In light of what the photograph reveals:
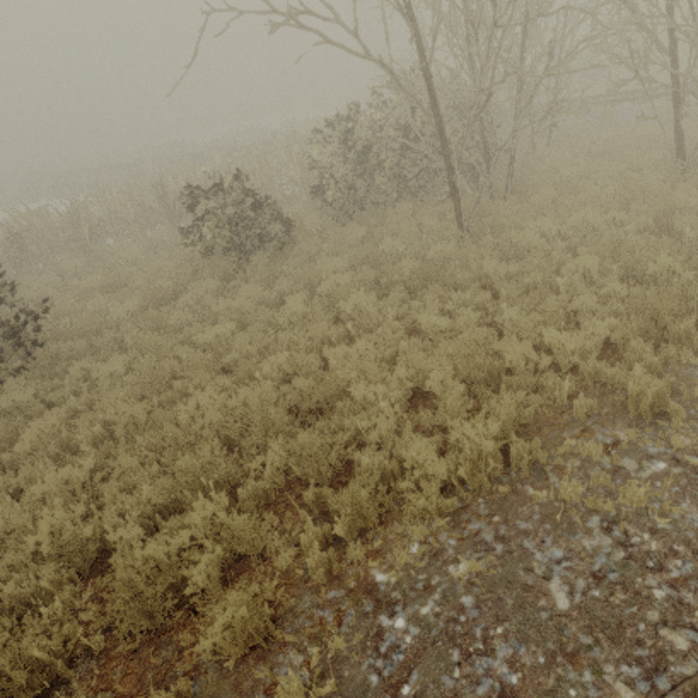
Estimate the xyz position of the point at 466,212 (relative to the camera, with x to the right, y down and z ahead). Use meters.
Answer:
(2.79, -3.24, 12.26)

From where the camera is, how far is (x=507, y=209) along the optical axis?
1166 cm

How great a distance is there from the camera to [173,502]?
6.53m

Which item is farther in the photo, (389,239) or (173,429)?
(389,239)

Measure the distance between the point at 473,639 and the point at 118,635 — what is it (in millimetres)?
3034

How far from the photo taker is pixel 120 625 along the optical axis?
5107 millimetres

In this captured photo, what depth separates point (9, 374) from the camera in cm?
1036

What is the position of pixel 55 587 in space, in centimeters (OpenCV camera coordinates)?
(-271, 219, 588)

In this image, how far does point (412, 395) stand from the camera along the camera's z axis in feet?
23.4

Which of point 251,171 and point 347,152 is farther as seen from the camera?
point 251,171

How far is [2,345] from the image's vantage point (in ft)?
37.8

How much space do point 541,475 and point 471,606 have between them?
149 cm

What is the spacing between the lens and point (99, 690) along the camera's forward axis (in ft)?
16.3

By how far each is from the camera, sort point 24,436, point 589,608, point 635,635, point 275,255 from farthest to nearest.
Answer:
point 275,255 > point 24,436 > point 589,608 > point 635,635

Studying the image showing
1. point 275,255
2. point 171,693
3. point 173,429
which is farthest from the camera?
point 275,255

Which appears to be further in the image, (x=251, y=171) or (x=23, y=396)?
(x=251, y=171)

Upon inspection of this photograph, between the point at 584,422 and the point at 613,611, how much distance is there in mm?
2133

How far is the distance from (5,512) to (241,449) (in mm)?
2550

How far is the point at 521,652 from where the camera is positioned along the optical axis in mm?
4078

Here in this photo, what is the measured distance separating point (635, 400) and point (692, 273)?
2541 millimetres

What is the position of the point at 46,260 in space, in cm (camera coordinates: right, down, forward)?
(-897, -283, 1755)

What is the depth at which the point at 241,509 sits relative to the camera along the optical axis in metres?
5.71

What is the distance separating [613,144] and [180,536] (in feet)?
43.3
